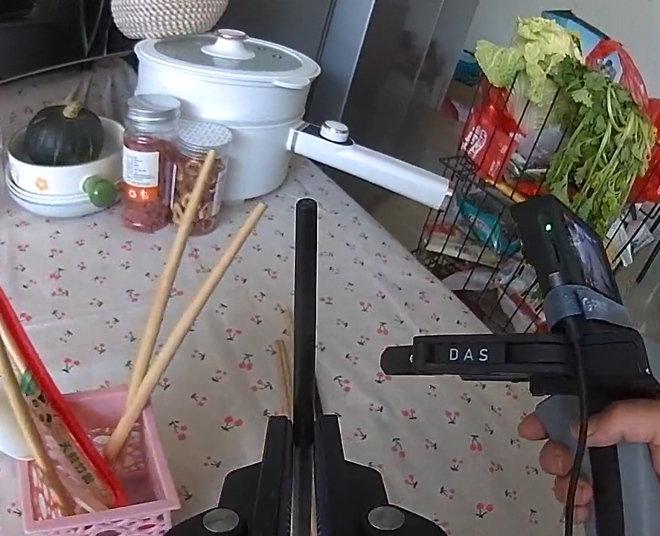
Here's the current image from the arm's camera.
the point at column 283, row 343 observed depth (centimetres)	42.2
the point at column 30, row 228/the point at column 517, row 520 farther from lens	point at column 30, row 228
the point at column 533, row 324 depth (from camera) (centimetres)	64.1
